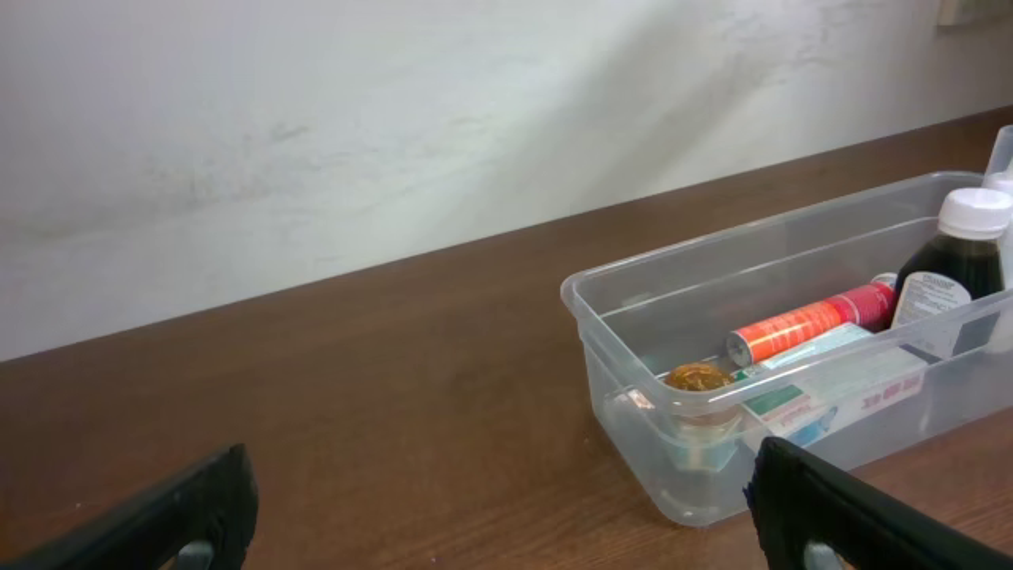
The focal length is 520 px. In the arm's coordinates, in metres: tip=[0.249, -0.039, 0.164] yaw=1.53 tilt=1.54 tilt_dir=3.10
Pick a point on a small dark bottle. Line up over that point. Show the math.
Small dark bottle: at (952, 274)
Going straight down, the gripper lands: below the picture
Offset right in the picture: about 0.261 m
Offset up in the picture: about 0.209 m
Picture right, in the arm's axes = (cos(yaw), sin(yaw)) = (cos(1.53), sin(1.53)) = (0.041, 0.999)
Picture up, in the arm's axes = (-sin(yaw), cos(yaw)) = (-0.999, 0.041)
Move = offset right * picture right + offset up * picture up = 0.261 * (0.041, 0.999) + 0.209 * (-0.999, 0.041) = (-0.198, 0.269) m
New position = tip + move = (0.249, -0.039) + (-0.198, 0.269) = (0.051, 0.230) m
Length of the move = sqrt((-0.198)^2 + 0.269^2) = 0.334 m
Lined up before moving (within 0.02 m)? 0.334 >= 0.02, so no
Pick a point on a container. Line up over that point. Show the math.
Container: at (659, 303)
Going straight down, the gripper lands: below the picture
Offset right in the picture: about 0.090 m
Offset up in the picture: about 0.240 m
Picture right, in the arm's axes = (cos(yaw), sin(yaw)) = (cos(1.53), sin(1.53)) = (0.041, 0.999)
Picture up, in the arm's axes = (-sin(yaw), cos(yaw)) = (-0.999, 0.041)
Move = offset right * picture right + offset up * picture up = 0.090 * (0.041, 0.999) + 0.240 * (-0.999, 0.041) = (-0.236, 0.100) m
New position = tip + move = (0.249, -0.039) + (-0.236, 0.100) = (0.013, 0.061) m
Length of the move = sqrt((-0.236)^2 + 0.100^2) = 0.256 m
Lined up before moving (within 0.02 m)? 0.256 >= 0.02, so no
